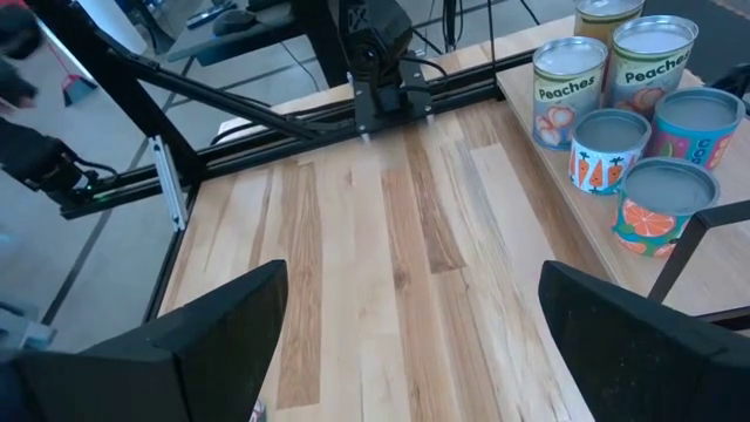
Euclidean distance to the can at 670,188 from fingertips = 30.2 cm
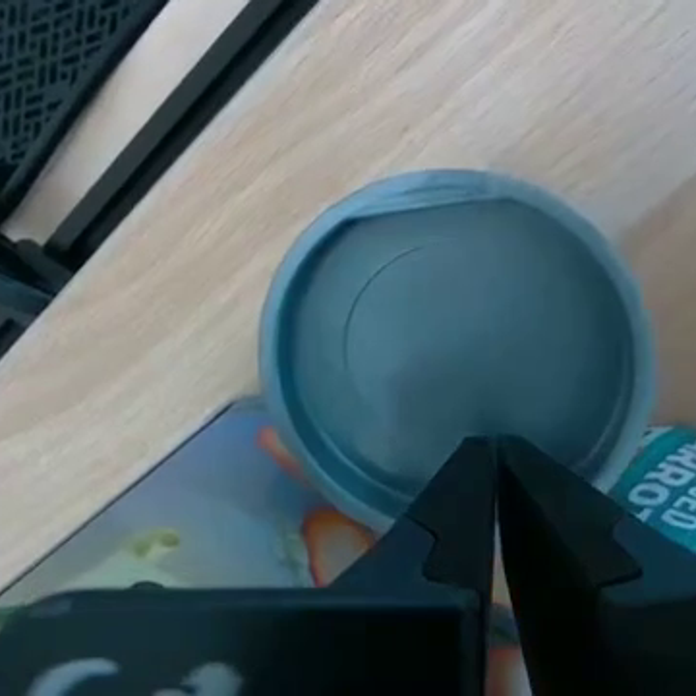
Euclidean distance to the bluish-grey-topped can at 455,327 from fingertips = 2.5 cm
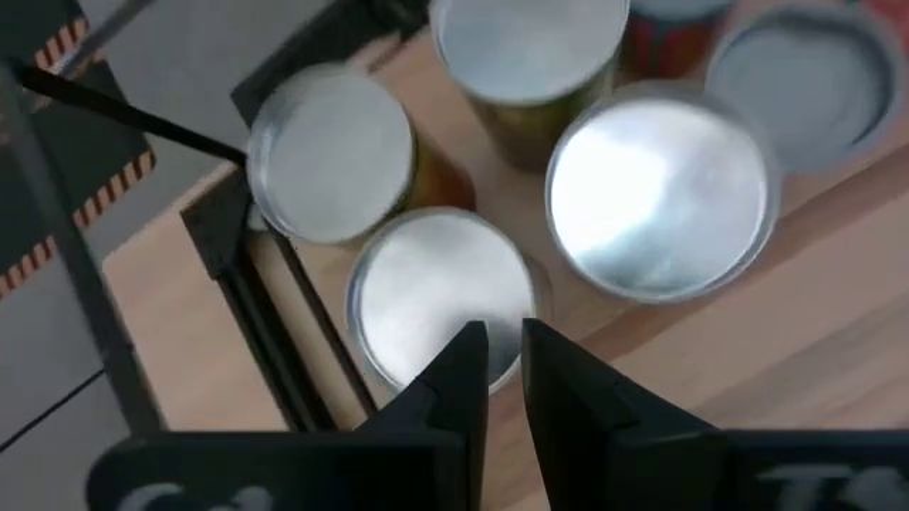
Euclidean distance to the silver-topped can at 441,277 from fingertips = 5.0 cm
